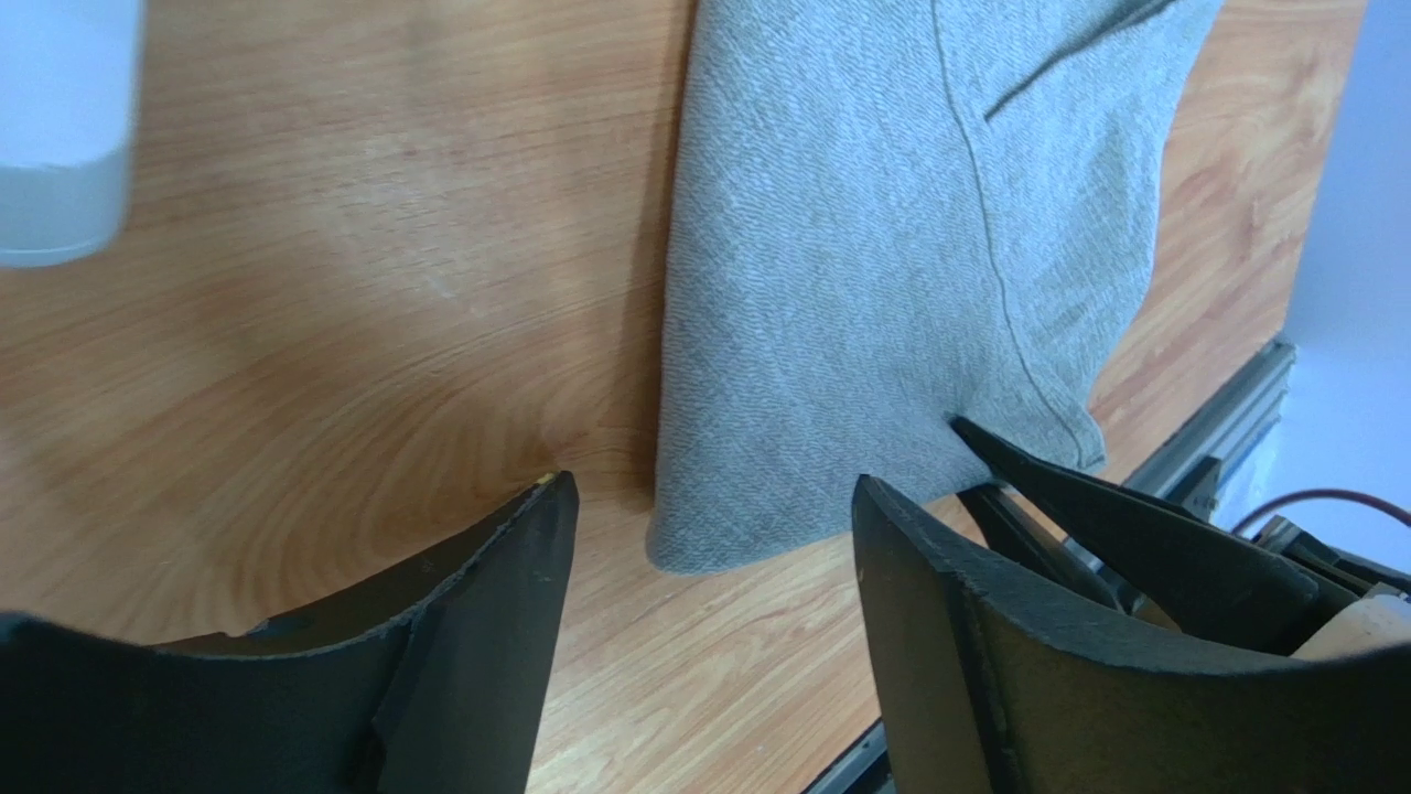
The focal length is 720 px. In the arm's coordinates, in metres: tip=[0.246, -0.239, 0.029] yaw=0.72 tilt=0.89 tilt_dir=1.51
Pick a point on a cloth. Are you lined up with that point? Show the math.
Cloth: at (923, 139)
Spot straight below the gripper: (670, 474)
Offset right in the picture ≈ 0.089 m
Offset up in the picture ≈ 0.075 m
Picture right, in the arm's axes = (cos(yaw), sin(yaw)) = (cos(0.72), sin(0.72)) = (0.752, 0.659)
Picture up, in the arm's axes = (-sin(yaw), cos(yaw)) = (-0.659, 0.752)
Move = offset right × picture right + offset up × picture up = 0.089 × (0.752, 0.659) + 0.075 × (-0.659, 0.752) = (0.018, 0.115) m
Goal = tip + move = (0.246, -0.239) + (0.018, 0.115) = (0.264, -0.124) m
Distance to move = √(0.018² + 0.115²) = 0.116 m
Lined up (within 0.02 m)? 0.116 ≥ 0.02, so no
